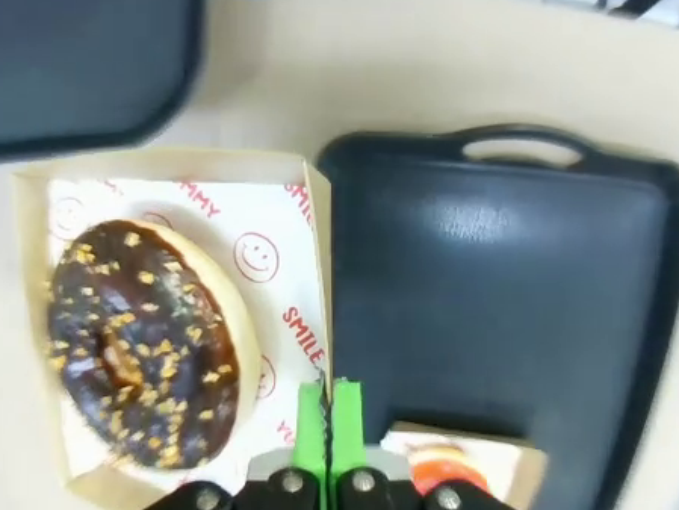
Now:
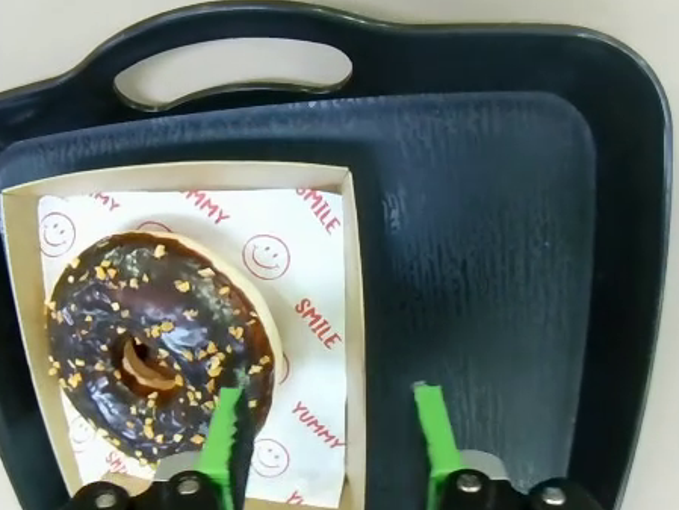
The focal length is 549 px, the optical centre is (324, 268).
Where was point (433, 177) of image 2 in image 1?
[600, 216]
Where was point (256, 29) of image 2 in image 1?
[552, 141]
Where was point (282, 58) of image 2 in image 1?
[546, 150]
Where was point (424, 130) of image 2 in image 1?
[600, 194]
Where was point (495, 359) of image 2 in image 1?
[612, 304]
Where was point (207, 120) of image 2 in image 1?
[503, 172]
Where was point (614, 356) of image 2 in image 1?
[666, 306]
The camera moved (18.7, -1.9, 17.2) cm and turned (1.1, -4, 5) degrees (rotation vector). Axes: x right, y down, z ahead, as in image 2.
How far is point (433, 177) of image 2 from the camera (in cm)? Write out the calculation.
In image 1: (600, 216)
Lens distortion: too large to triangulate
Depth ~ 18.2 cm
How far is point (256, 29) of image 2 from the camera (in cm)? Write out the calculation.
In image 1: (552, 141)
Lens distortion: too large to triangulate
Depth ~ 15.5 cm
